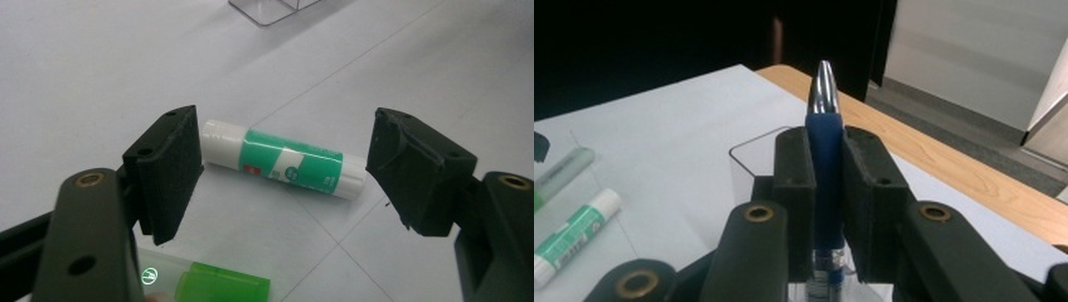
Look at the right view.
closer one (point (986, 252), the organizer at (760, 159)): point (986, 252)
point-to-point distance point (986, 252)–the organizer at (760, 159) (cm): 23.5
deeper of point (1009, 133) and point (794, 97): point (1009, 133)
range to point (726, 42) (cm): 142.2
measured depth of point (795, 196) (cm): 7.6
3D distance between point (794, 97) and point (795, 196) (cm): 48.8
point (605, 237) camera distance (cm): 32.5
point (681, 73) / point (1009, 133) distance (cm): 142.8
